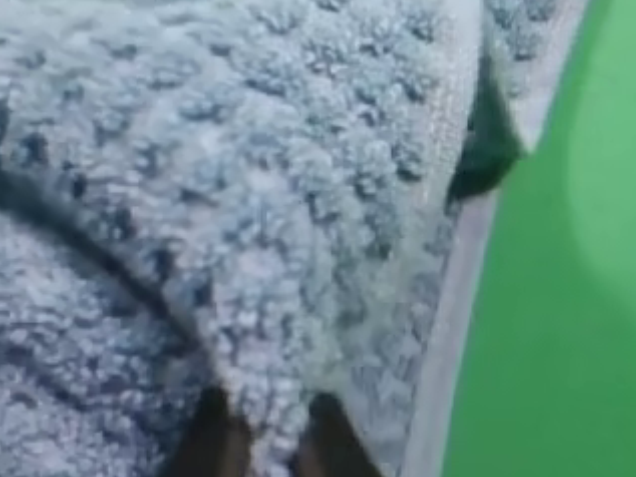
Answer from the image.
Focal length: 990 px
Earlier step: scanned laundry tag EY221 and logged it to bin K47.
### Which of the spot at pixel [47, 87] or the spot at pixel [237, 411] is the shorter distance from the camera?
The spot at pixel [237, 411] is nearer the lens.

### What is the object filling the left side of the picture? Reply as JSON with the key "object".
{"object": "towel"}

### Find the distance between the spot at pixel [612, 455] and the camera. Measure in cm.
20.0 cm or so.

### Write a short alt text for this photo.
A close-up of a rumpled, pale blue-grey terry cloth with a hemmed edge beside a plain green surface.

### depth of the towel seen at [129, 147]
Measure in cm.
Maybe 13.5 cm.

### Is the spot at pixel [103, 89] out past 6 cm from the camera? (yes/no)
yes

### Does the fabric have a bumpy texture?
Yes, its surface is covered in small, fluffy bumps.

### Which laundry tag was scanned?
The scanned laundry tag was EY221.

